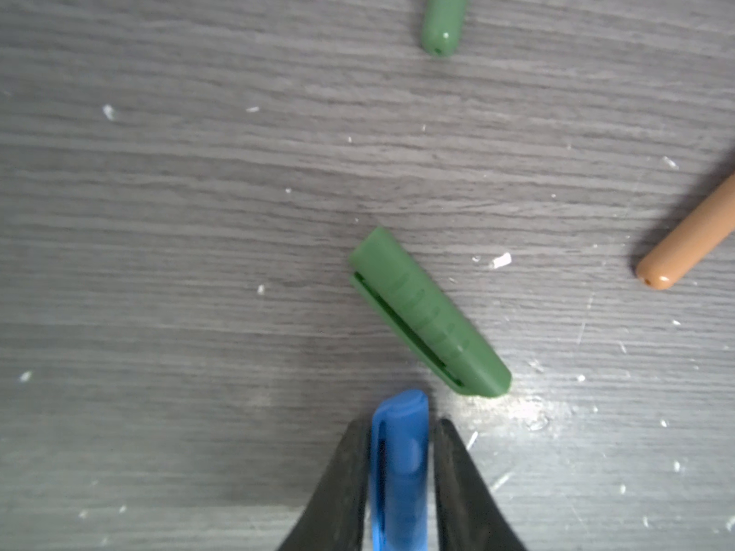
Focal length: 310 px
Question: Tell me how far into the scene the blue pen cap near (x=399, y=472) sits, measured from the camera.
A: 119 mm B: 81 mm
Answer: B

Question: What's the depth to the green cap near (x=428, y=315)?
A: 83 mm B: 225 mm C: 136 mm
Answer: A

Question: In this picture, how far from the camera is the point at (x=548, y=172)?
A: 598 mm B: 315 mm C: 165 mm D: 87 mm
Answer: D

